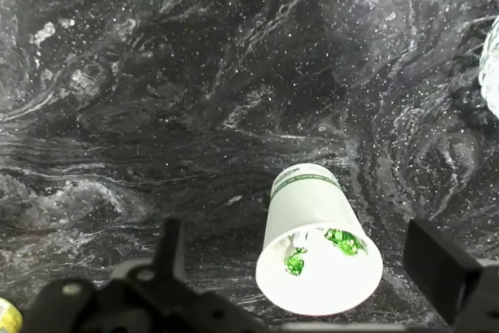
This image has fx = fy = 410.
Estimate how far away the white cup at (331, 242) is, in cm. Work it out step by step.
Physical size ~ 8.6 cm
Edge pixels: (264, 230), (380, 252)
Size in pixels = sqrt((380 - 264)**2 + (252 - 230)**2) = 118 px
Distance from the camera = focal length * physical size / size in pixels = 410 * 8.6 / 118 = 29.9 cm
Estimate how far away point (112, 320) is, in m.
0.111
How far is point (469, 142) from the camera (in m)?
0.356
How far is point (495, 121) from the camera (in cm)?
34.5
